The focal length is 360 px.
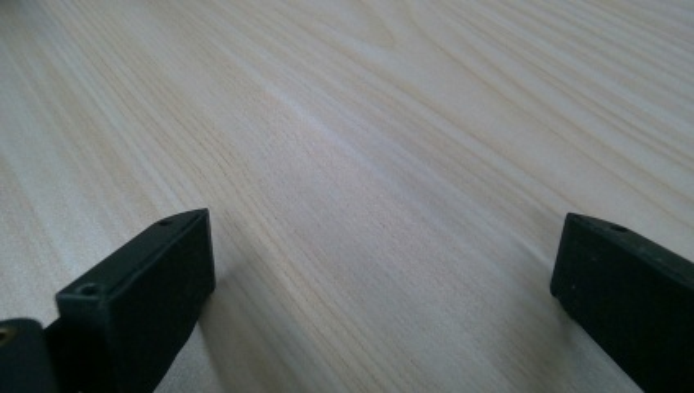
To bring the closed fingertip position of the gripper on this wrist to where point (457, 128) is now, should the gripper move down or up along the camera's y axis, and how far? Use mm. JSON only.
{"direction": "up", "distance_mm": 30}

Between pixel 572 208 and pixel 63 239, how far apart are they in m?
0.153

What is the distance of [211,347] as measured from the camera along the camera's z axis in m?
0.091

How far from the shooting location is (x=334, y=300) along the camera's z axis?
96 mm

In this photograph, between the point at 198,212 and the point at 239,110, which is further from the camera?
the point at 239,110

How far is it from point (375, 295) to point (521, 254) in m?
0.043

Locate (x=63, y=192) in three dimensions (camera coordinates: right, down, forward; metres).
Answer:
(-0.090, -0.001, 0.112)

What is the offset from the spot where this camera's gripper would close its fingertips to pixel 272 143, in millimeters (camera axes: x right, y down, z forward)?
(-34, -24, 7)

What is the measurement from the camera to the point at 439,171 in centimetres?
11.4

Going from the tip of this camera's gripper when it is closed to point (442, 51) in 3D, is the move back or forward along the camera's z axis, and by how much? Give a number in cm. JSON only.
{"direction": "forward", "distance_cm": 2.7}

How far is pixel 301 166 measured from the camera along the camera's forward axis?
0.379ft

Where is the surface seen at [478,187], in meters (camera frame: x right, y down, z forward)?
(0.041, -0.003, 0.111)

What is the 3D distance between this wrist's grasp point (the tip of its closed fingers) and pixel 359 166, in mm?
17

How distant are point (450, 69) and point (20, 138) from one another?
156mm

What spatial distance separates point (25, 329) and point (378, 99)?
11.1cm

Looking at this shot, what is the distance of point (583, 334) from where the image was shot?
0.299ft

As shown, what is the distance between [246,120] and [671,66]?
0.161 m

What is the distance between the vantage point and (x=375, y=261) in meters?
0.100

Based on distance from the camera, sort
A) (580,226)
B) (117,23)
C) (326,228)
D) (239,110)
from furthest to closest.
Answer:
1. (117,23)
2. (239,110)
3. (326,228)
4. (580,226)

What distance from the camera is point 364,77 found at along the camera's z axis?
133 millimetres

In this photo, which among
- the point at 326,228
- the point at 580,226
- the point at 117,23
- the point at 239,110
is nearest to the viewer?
the point at 580,226

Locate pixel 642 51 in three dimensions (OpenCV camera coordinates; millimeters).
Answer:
(116, -57, 139)

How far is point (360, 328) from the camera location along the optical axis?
9.2cm

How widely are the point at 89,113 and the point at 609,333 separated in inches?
6.44

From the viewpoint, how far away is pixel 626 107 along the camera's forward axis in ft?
0.413

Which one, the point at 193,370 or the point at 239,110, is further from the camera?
the point at 239,110
